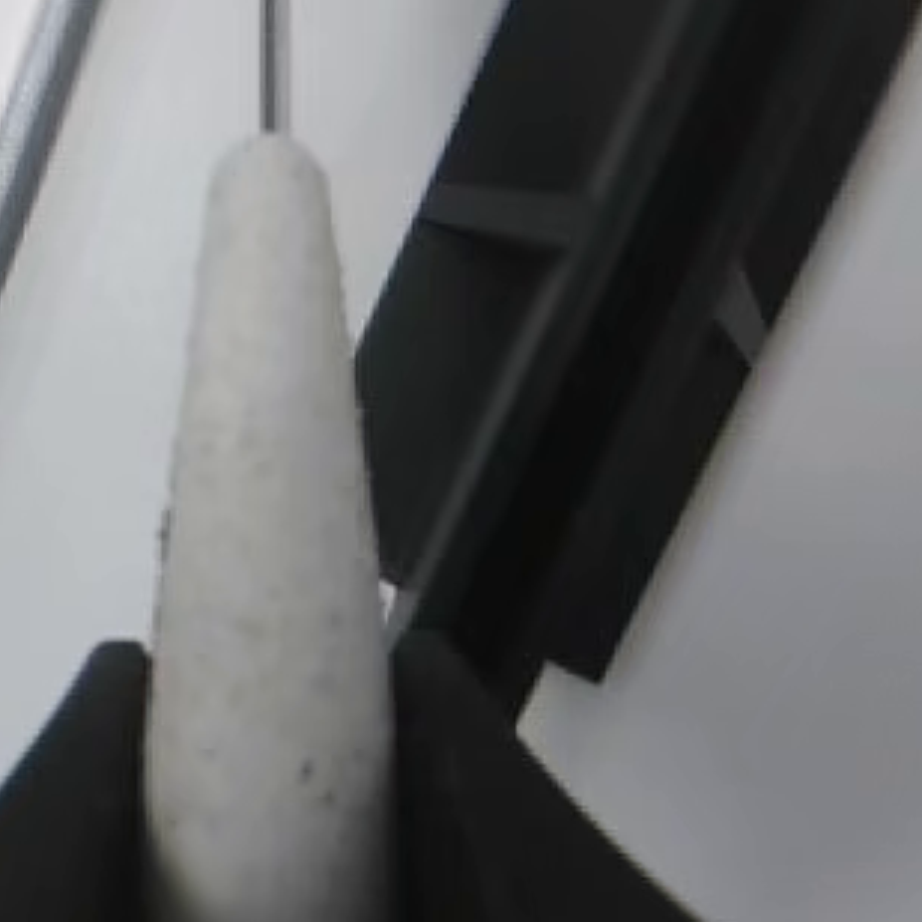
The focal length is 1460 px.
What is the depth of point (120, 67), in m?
0.321
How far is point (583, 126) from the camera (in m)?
0.301
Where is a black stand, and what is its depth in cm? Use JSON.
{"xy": [696, 49], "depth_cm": 19.0}
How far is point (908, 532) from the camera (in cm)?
31.3
